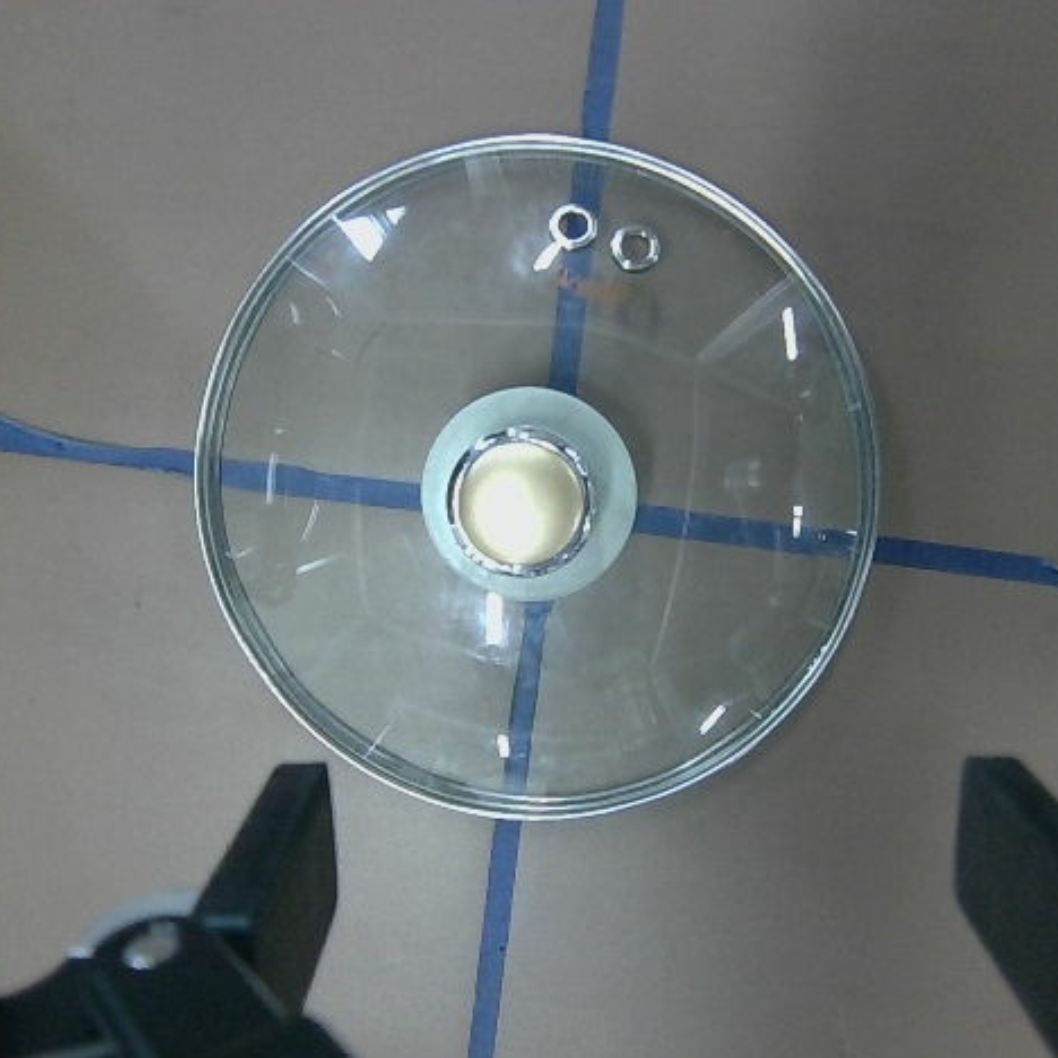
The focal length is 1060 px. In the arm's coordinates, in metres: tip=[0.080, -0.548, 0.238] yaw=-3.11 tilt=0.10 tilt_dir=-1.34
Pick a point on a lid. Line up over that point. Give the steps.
Lid: at (536, 439)
Going straight down, the gripper lands at: (626, 577)
Offset right in the picture ≈ -0.026 m
Offset up in the picture ≈ 0.051 m
Picture right, in the arm's axes = (cos(yaw), sin(yaw)) = (cos(-3.11), sin(-3.11)) = (-1.000, -0.032)
Picture up, in the arm's axes = (-sin(yaw), cos(yaw)) = (0.032, -1.000)
Move = offset right × picture right + offset up × picture up = -0.026 × (-1.000, -0.032) + 0.051 × (0.032, -1.000) = (0.028, -0.050) m
Target = tip + move = (0.080, -0.548) + (0.028, -0.050) = (0.108, -0.598) m
Length of the move = √(0.028² + (-0.050)²) = 0.057 m
Lined up to begin with (within 0.02 m)? 0.057 ≥ 0.02, so no
